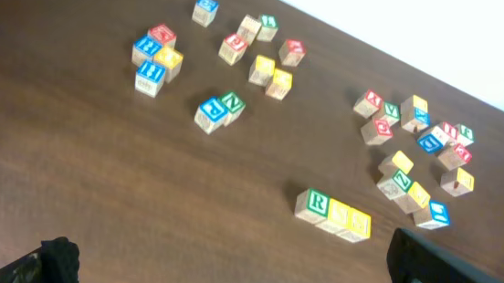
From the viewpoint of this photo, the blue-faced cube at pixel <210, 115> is 15 in away.
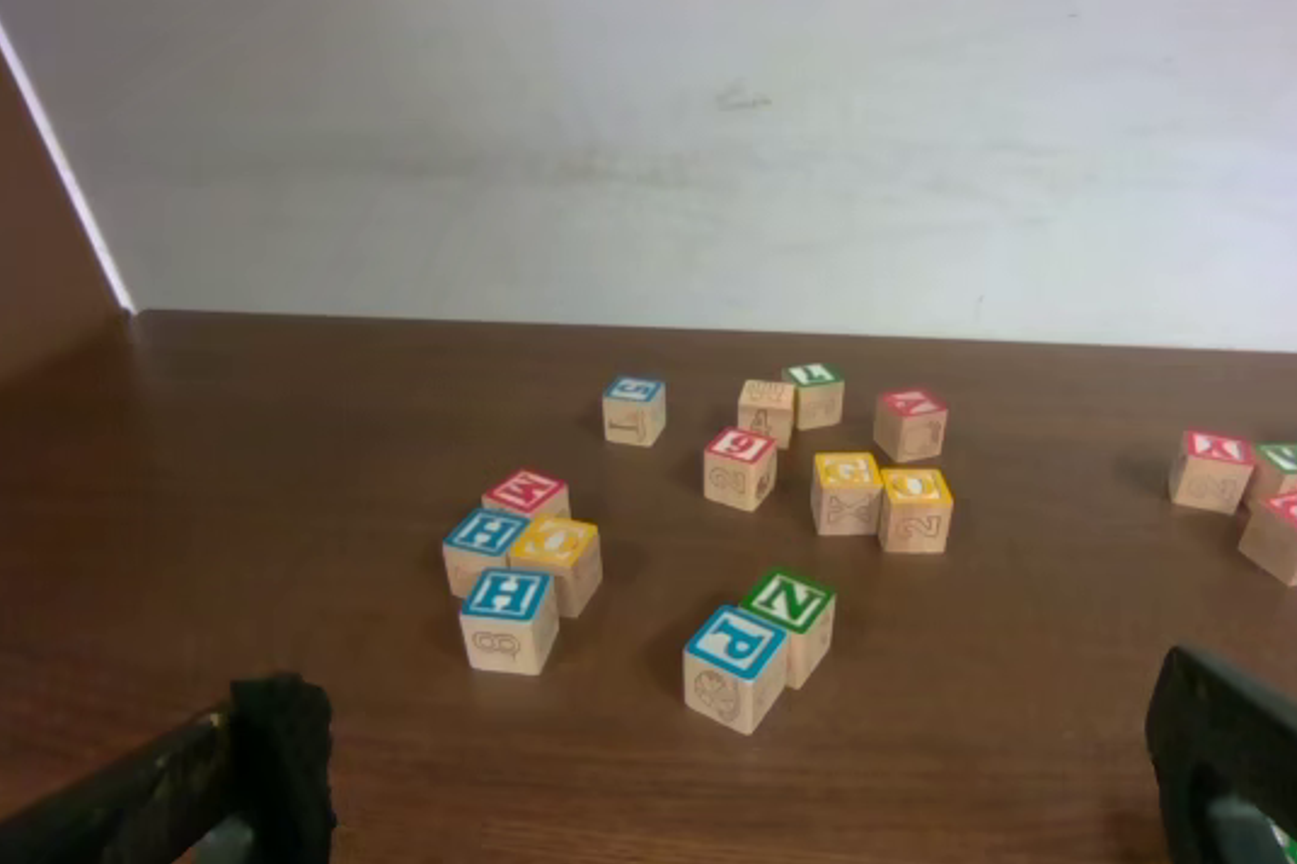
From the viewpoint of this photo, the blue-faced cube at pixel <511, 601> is 12 in away.
